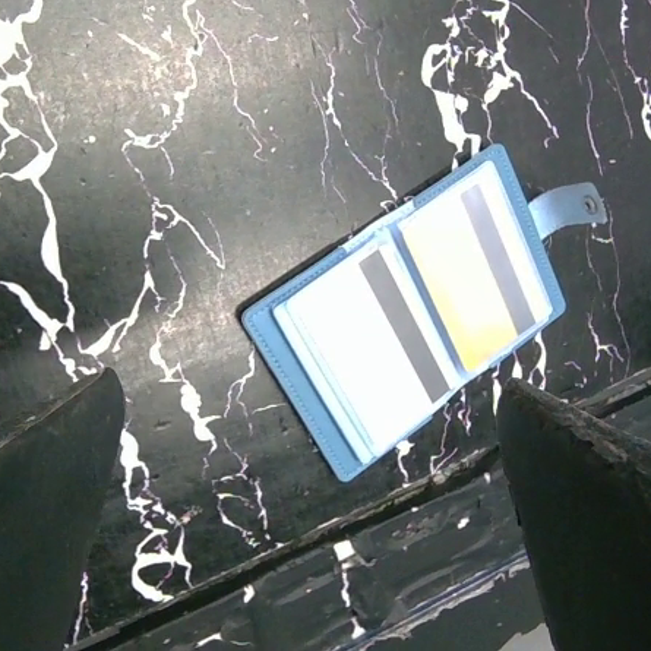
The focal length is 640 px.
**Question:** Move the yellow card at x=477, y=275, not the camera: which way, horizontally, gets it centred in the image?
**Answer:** Left.

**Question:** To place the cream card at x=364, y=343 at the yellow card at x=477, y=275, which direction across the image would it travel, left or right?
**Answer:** Right.

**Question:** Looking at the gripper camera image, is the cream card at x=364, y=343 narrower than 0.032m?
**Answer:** Nope.

